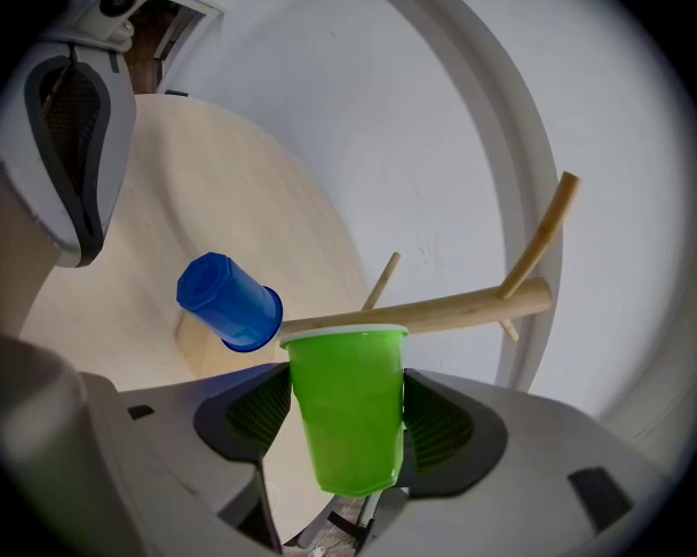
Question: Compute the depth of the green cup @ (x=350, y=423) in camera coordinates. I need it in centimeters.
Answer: ~5.9 centimeters

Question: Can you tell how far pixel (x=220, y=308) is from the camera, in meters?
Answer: ~0.099 meters

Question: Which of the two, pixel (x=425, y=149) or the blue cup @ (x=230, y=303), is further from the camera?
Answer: Pixel (x=425, y=149)

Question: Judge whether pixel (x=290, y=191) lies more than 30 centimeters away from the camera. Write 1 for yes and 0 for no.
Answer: 1

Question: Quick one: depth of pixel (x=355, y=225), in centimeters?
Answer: ~69.4 centimeters

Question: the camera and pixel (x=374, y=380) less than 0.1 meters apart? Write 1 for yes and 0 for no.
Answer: 1

